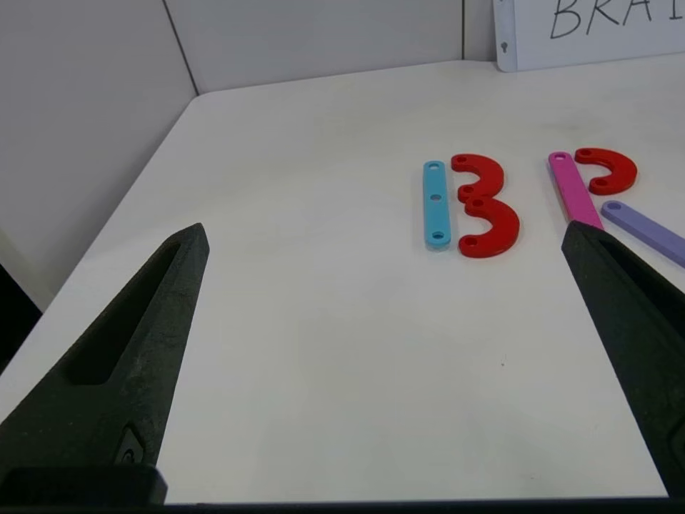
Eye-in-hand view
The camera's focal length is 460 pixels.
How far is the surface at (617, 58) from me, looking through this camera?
It's 55.3 cm away.
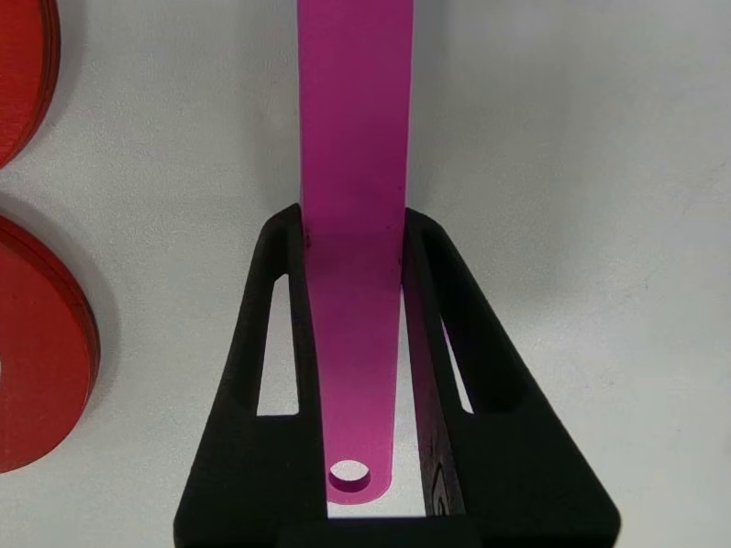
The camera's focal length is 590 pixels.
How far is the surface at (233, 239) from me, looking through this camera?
It's 12.7 cm away.
